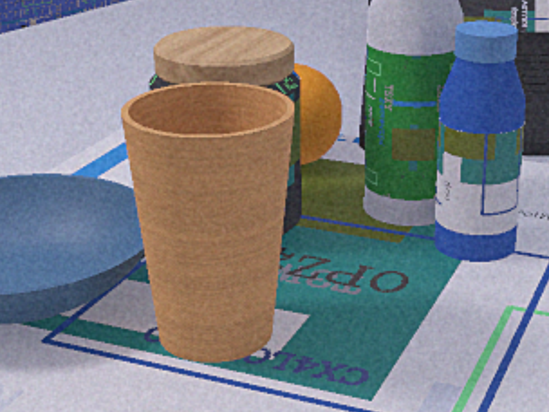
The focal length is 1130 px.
[request] Work out which of the surface at [152, 270] and the bowl near [6, 246] is closer to the camera.
Options: the bowl near [6, 246] | the surface at [152, 270]
[reply] the surface at [152, 270]
[request] Please tell me the depth of the surface at [269, 324] as seen from the camera.
Options: 49.7 centimeters | 237.9 centimeters | 108.7 centimeters
[reply] 49.7 centimeters
[request] Work out how far the bottle near [409, 71] is from the camera's viewpoint.
Options: 112.2 centimeters | 219.1 centimeters | 57.4 centimeters
[reply] 57.4 centimeters
[request] What is the direct line distance between the bottle near [409, 71] and the surface at [91, 286]?
Options: 19.6 centimeters | 11.4 centimeters | 3.9 centimeters | 6.7 centimeters
[reply] 19.6 centimeters
[request] At what distance from the camera does the surface at [91, 286] appear?
Options: 49.5 centimeters | 31.0 centimeters
[reply] 49.5 centimeters
[request] Compared with the surface at [268, 261], is the surface at [387, 268] farther from the camera?
Options: No | Yes
[reply] Yes
[request] Tell me how far into the scene the surface at [37, 28] sits, measured from the camera.
Options: 100.2 centimeters | 143.5 centimeters | 205.5 centimeters
[reply] 100.2 centimeters
